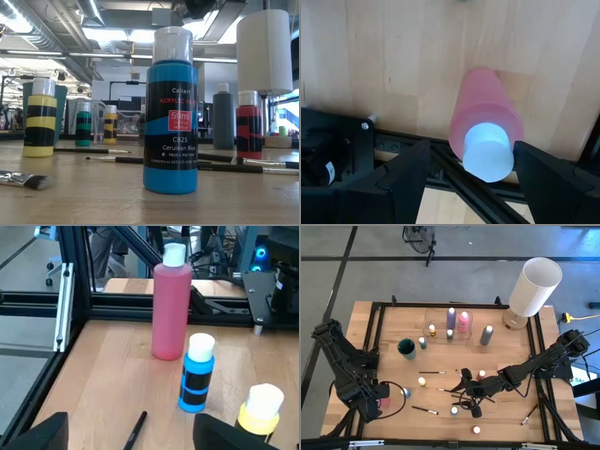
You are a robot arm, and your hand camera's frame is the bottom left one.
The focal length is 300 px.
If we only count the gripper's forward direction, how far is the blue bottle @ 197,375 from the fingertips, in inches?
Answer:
8.7
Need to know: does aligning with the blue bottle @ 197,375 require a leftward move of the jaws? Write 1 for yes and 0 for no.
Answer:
0
